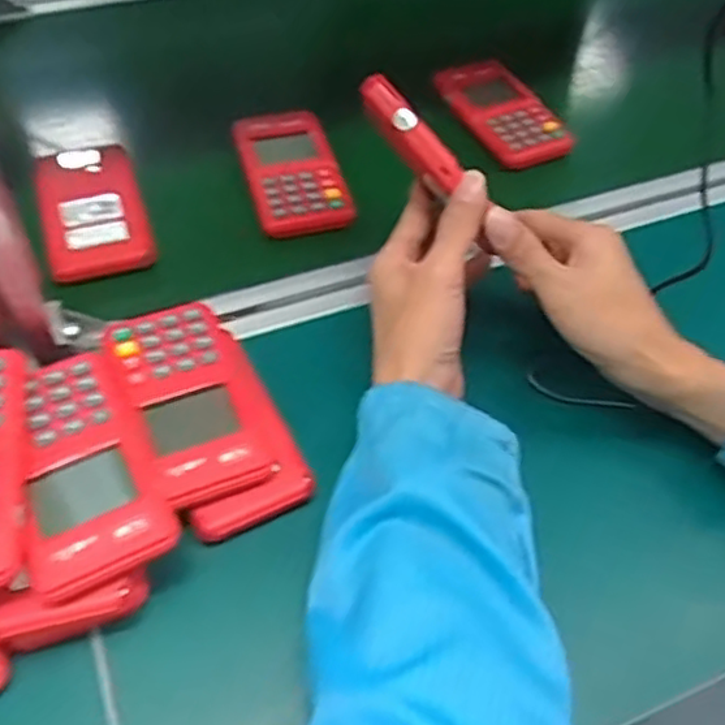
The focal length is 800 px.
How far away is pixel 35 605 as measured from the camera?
378 mm

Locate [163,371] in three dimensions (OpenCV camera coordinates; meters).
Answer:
(-0.115, 0.005, 0.465)

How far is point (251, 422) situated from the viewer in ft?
1.48

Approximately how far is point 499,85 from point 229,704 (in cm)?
51.4

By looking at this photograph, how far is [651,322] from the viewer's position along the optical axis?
453 millimetres

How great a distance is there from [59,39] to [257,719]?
1.05m

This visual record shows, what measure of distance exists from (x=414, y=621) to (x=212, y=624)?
129 mm

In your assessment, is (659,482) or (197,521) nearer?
(197,521)

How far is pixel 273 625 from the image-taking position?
1.432 feet

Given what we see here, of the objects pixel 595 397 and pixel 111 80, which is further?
pixel 111 80

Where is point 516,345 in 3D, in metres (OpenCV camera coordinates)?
(0.096, -0.011, 0.500)

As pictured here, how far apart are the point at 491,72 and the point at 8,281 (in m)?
0.44

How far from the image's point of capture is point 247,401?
46.1cm

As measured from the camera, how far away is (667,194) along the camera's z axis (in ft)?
2.02

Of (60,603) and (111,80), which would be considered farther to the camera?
(111,80)

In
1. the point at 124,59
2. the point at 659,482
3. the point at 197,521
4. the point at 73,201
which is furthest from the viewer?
the point at 124,59

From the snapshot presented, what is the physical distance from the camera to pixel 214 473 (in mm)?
428

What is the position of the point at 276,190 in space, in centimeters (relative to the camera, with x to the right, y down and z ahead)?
(-6.3, -12.7, 58.5)

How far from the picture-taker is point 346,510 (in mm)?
414

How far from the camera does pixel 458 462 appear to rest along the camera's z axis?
0.40 m

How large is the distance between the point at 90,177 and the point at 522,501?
387 mm

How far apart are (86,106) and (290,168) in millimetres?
747

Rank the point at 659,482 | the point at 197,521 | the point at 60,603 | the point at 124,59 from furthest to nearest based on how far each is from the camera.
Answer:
the point at 124,59 → the point at 659,482 → the point at 197,521 → the point at 60,603
